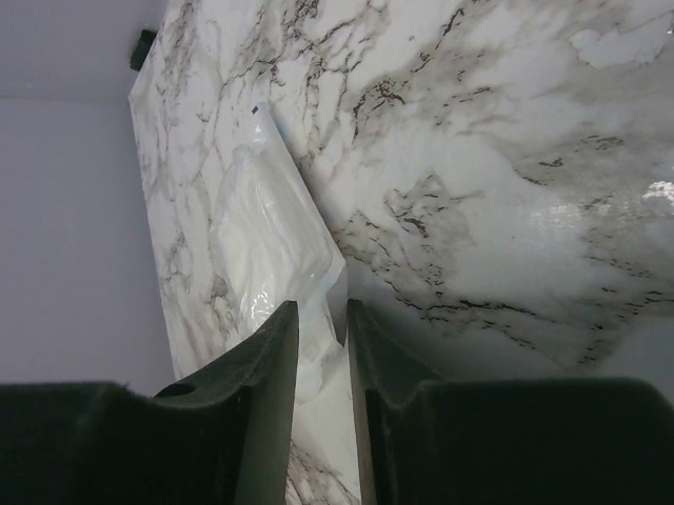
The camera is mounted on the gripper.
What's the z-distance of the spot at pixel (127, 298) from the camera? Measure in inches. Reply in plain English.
From the lens, the spot at pixel (127, 298) is about 21.2 inches away.
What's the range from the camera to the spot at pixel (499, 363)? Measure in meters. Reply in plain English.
In this image, the depth of the spot at pixel (499, 363) is roughly 0.105 meters.
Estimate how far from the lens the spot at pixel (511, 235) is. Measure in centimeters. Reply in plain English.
The distance between the lens and the spot at pixel (511, 235) is 9.6 centimeters.
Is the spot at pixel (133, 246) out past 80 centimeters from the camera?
Nope
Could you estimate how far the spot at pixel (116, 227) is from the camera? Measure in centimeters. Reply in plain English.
Measured from the camera, the spot at pixel (116, 227) is 52.9 centimeters away.
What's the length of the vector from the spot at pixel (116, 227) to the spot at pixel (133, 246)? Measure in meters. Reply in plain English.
In the real scene, the spot at pixel (116, 227) and the spot at pixel (133, 246) are separated by 0.031 meters, point to point.
